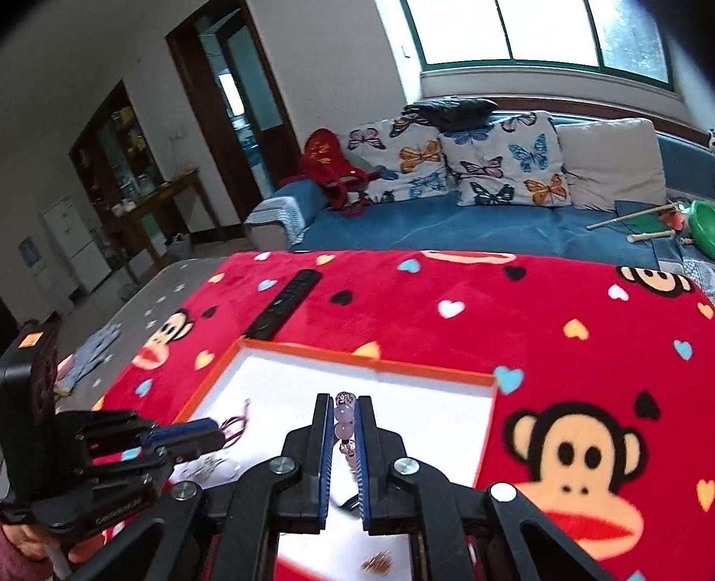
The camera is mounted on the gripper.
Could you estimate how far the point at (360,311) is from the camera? approximately 38.8 cm
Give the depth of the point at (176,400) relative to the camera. approximately 33.7 cm
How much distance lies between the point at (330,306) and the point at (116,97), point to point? approximately 381.5 cm
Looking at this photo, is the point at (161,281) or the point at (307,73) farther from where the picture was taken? the point at (307,73)
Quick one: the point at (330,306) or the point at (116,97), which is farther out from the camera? the point at (116,97)
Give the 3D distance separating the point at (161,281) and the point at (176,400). approximately 48.7 cm
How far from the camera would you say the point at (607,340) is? approximately 25.0 cm
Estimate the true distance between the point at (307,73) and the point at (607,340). approximately 202.2 cm
